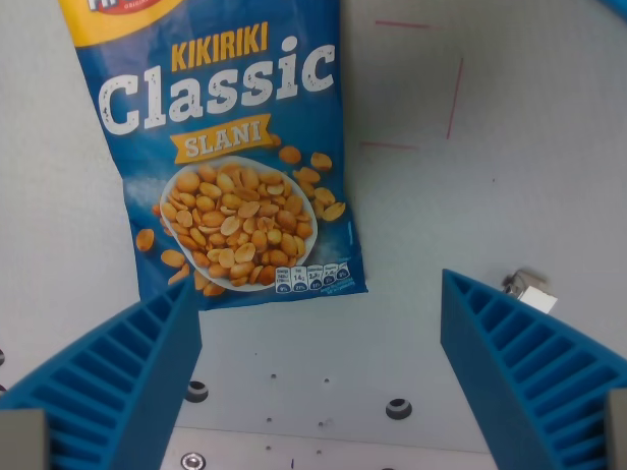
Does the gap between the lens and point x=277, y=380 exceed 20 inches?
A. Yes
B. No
B
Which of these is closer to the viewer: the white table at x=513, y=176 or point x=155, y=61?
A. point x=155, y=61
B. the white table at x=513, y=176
A
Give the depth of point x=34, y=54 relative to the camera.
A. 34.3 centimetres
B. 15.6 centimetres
A
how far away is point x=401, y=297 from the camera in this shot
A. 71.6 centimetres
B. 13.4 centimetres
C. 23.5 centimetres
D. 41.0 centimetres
D
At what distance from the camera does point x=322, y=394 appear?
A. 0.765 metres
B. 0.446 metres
B
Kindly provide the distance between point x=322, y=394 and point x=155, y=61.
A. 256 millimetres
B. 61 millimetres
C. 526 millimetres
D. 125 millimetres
A
